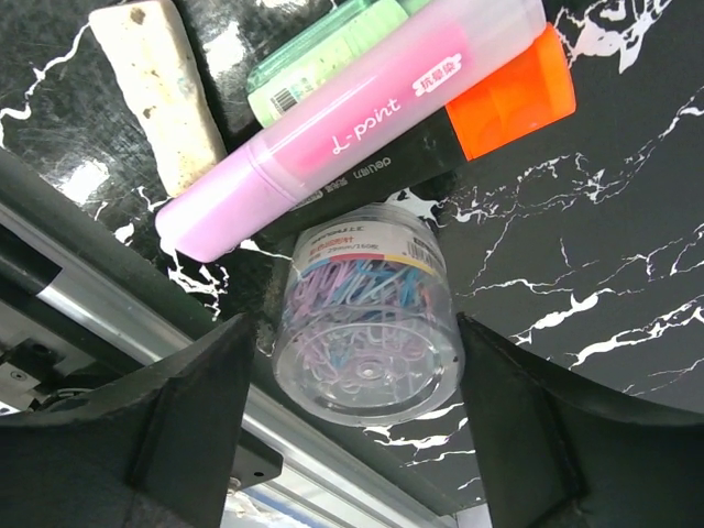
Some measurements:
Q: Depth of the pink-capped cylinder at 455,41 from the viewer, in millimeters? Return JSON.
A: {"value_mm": 100}
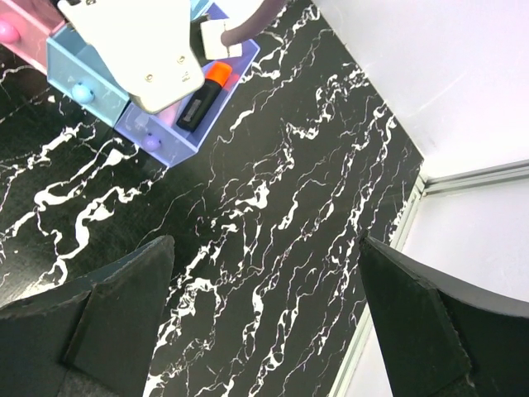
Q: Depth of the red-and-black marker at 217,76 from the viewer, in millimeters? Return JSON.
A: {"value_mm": 408}
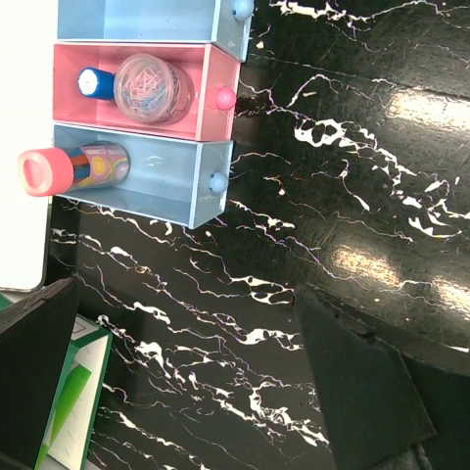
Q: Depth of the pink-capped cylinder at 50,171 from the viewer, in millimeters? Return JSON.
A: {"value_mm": 324}
